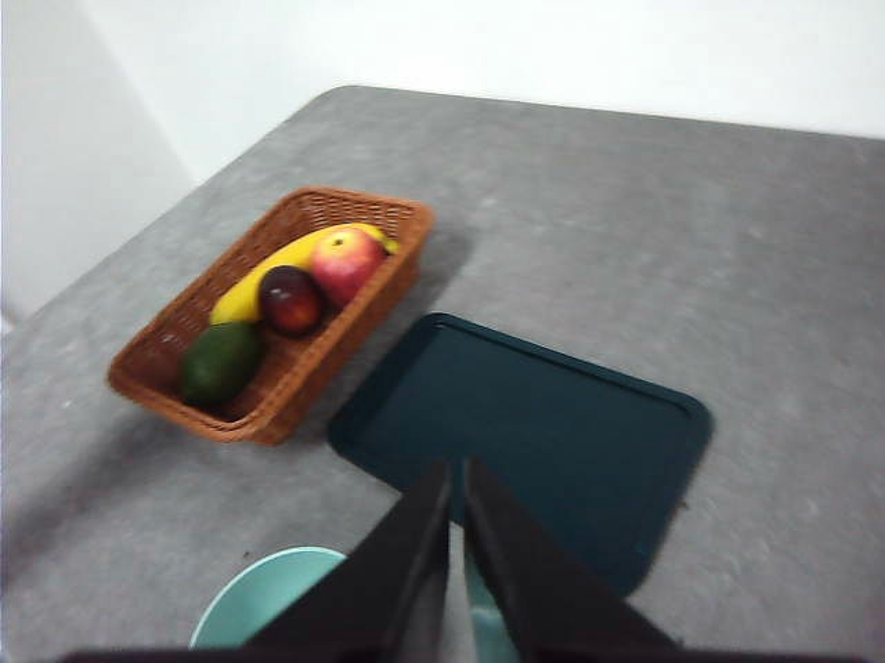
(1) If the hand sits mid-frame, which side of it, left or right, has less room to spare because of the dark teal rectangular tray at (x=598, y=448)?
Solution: right
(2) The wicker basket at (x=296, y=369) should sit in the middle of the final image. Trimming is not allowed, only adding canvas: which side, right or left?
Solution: left
